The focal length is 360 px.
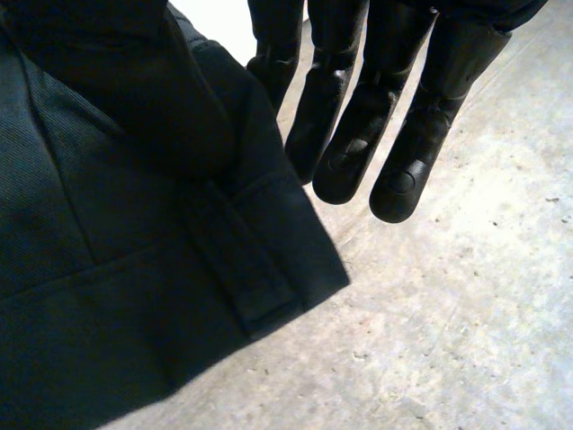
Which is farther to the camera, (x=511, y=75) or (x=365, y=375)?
(x=511, y=75)

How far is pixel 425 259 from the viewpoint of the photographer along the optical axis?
71.4 cm

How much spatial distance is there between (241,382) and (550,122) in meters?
0.90

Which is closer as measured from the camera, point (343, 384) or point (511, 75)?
point (343, 384)

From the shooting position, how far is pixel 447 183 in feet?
2.58

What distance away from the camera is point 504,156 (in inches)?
31.54

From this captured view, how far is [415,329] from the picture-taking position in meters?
0.66

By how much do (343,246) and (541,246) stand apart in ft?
1.27

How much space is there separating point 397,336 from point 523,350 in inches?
8.34

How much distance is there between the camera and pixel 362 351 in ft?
2.13

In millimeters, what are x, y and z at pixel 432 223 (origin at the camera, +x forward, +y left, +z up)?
(749, -307, -18)

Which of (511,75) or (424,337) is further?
(511,75)

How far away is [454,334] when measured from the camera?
25.25 inches

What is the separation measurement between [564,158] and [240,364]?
2.675ft

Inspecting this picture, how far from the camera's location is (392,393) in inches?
24.04

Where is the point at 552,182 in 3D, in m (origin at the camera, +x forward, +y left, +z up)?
(0.754, -0.569, 0.070)

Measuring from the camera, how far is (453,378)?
608 millimetres

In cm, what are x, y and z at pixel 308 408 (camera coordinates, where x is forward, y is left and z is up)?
(61.9, -3.9, -33.9)

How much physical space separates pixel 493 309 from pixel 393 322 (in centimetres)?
18.2

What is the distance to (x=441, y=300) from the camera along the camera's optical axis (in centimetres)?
67.2

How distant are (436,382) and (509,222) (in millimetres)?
357
